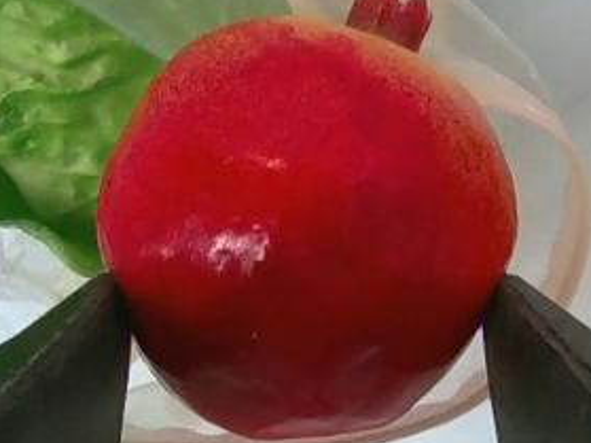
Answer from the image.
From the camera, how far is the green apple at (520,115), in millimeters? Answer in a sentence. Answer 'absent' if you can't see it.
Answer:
absent
Is it more than 220 mm from the camera to the spot at (229,79)? (Y/N)
Answer:
N
